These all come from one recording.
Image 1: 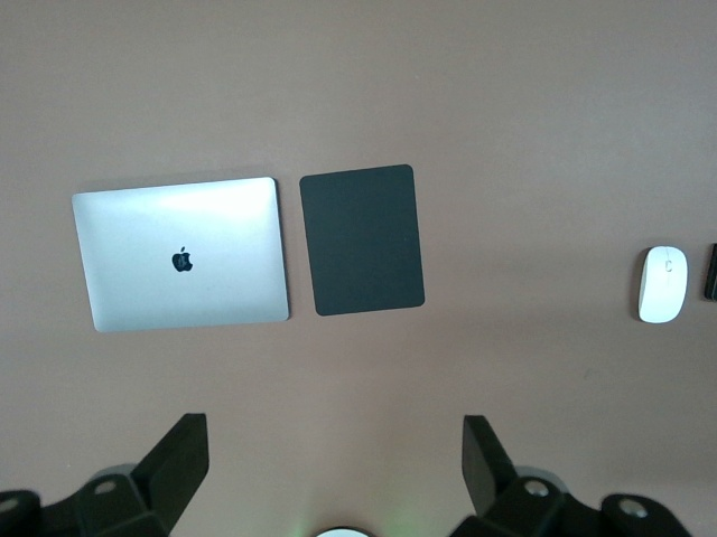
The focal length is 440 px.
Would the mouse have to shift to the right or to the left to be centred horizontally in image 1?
Left
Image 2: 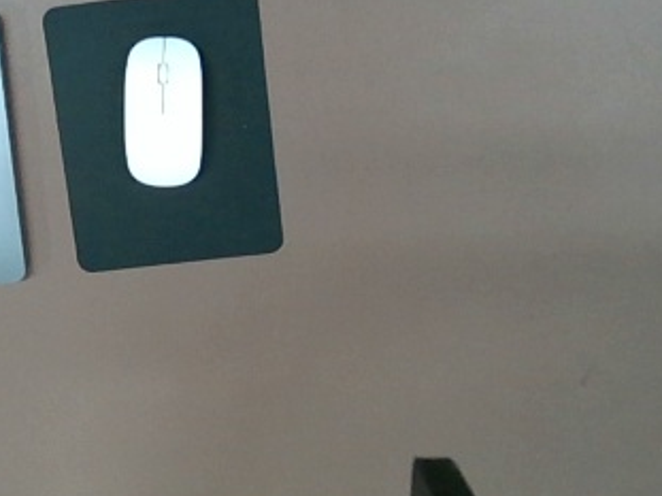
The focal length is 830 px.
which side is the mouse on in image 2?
Left
